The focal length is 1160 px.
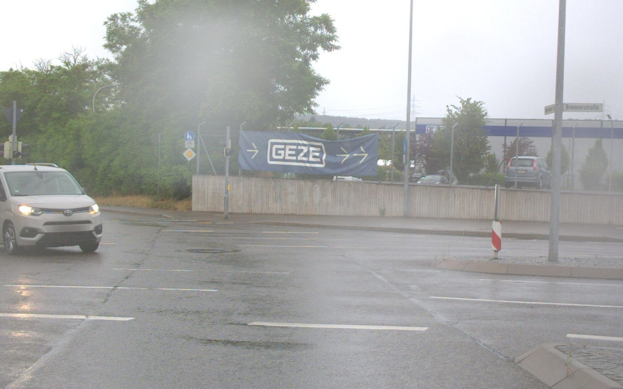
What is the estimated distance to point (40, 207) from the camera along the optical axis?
22502 millimetres

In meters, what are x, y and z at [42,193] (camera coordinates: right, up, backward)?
(-5.36, 0.02, -23.10)

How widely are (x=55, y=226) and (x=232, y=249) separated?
3.85 metres

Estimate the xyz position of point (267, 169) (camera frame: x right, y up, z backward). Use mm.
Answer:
(-1698, 976, -44606)

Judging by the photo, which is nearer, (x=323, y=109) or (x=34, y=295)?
(x=34, y=295)

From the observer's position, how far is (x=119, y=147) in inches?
2775

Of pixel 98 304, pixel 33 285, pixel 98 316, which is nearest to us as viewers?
pixel 98 316

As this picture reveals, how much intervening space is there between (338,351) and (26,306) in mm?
4852

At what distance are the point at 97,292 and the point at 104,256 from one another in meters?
7.01

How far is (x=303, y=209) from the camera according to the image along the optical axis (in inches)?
1705

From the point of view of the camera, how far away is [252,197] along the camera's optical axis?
1777 inches

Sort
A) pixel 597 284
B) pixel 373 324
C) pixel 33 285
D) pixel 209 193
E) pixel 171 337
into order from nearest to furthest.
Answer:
1. pixel 171 337
2. pixel 373 324
3. pixel 33 285
4. pixel 597 284
5. pixel 209 193

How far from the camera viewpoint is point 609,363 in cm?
873

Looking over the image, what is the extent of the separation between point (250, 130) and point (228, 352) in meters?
35.5

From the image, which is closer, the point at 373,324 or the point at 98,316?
the point at 373,324

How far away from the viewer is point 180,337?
1095cm

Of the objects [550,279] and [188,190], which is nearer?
[550,279]

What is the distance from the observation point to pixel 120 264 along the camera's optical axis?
20.1 m

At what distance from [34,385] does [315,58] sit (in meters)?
43.7

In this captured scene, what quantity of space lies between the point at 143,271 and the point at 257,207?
2627 centimetres

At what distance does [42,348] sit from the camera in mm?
10163

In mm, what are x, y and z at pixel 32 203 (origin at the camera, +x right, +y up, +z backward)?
(-5428, -179, -22583)

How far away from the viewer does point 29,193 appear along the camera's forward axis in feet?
83.9
